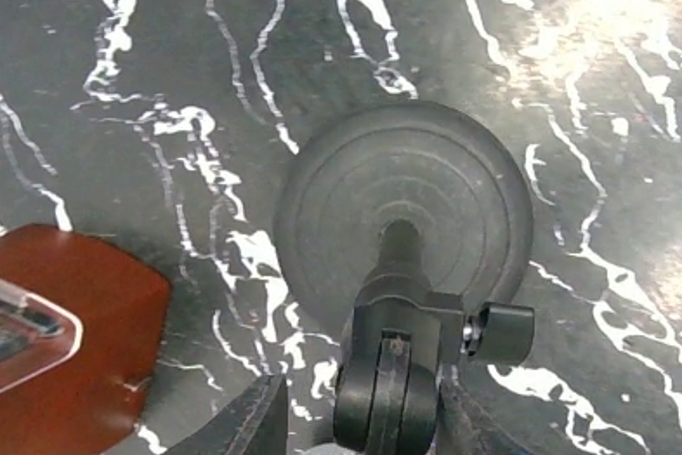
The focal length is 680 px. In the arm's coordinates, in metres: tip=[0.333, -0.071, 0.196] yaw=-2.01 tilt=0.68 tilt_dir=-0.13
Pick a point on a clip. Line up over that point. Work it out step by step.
Clip: pixel (387, 398)
Going straight down, the gripper lands at: (360, 397)
Gap right in the picture ≈ 0.008 m
Gap up in the picture ≈ 0.004 m
Picture right, in the arm's axes = (cos(yaw), sin(yaw)) = (cos(-2.01), sin(-2.01)) = (-0.425, -0.905)
Picture up, in the arm's axes = (-sin(yaw), cos(yaw)) = (0.905, -0.425)
Move = gap right × picture right + gap up × picture up = 0.008 × (-0.425, -0.905) + 0.004 × (0.905, -0.425) = (0.000, -0.009) m
New position = tip + move = (0.333, -0.071) + (0.000, -0.009) = (0.333, -0.080) m
Length of the move = √(0.000² + (-0.009)²) = 0.009 m
Lined up to begin with (within 0.02 m)? 0.009 < 0.02, so yes
